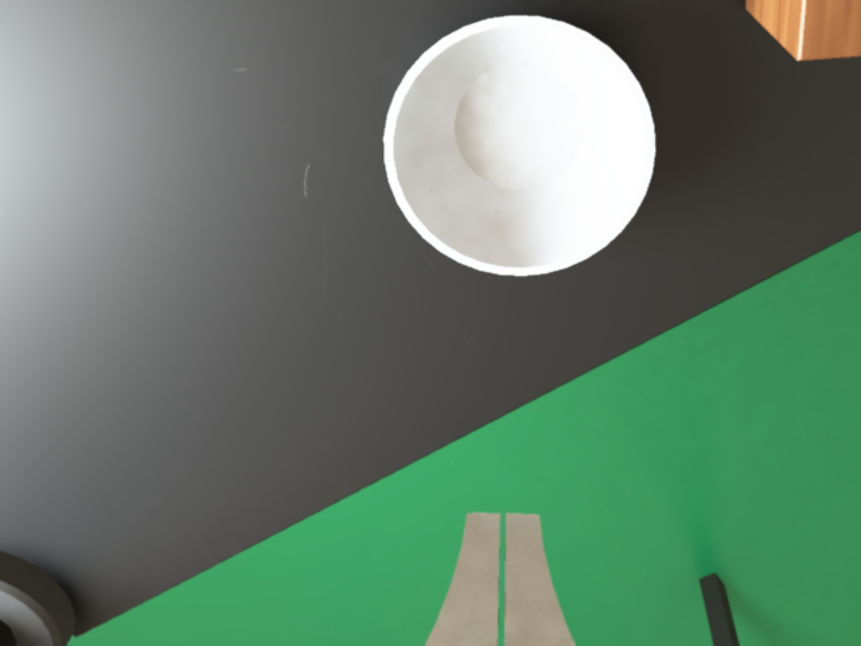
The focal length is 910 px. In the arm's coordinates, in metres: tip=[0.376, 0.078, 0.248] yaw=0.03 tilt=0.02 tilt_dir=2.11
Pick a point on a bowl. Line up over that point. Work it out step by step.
Bowl: at (519, 146)
Where the gripper would land: (514, 115)
Error right in the picture ≈ 0.003 m
Error up in the picture ≈ -0.012 m
Picture right, in the arm's axes = (cos(yaw), sin(yaw)) = (cos(0.03), sin(0.03)) = (1.000, 0.030)
Picture up, in the arm's axes = (-sin(yaw), cos(yaw)) = (-0.030, 1.000)
Move = error right × picture right + error up × picture up = 0.003 × (1.000, 0.030) + (-0.012) × (-0.030, 1.000) = (0.003, -0.012) m
Goal = tip + move = (0.376, 0.078) + (0.003, -0.012) = (0.379, 0.066) m
Length of the move = √(0.003² + (-0.012)²) = 0.012 m
Lined up before the move (within 0.02 m)? 0.012 < 0.02, so yes
